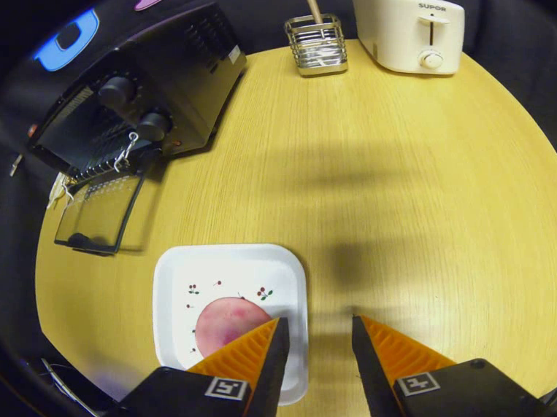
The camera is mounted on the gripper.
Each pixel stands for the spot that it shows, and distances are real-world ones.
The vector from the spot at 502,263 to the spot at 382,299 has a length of 11.8 cm.
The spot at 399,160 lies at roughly 20.6 cm from the camera.
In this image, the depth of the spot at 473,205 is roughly 16.3 cm.
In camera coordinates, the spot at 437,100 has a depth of 22.2 cm.
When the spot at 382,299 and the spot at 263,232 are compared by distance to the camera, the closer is the spot at 382,299.
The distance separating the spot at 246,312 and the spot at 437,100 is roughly 34.2 cm.
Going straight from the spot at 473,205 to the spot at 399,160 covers 8.7 cm.
